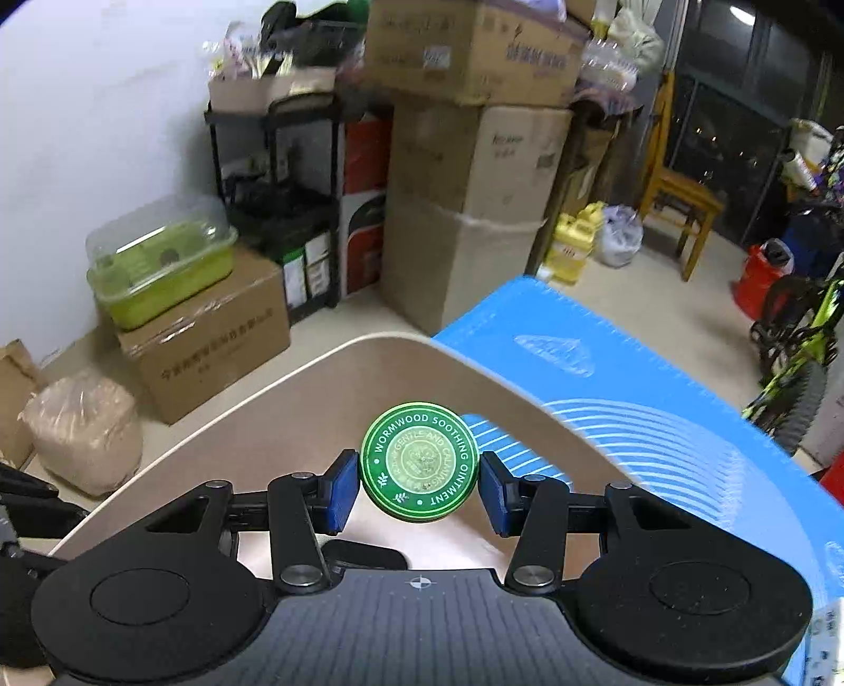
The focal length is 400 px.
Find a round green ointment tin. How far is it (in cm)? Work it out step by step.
Position in the image: (420, 468)
Opposite edges: (419, 402), (419, 523)
Size in pixels = 523 - 402 = 121 px
True size ≈ 4.4 cm
Distance = focal length × true size / size in pixels = 400 × 4.4 / 121 = 14.5 cm
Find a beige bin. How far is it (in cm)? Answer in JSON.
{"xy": [264, 417], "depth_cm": 18.6}
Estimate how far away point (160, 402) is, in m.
0.73
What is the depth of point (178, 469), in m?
0.15
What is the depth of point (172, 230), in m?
0.67
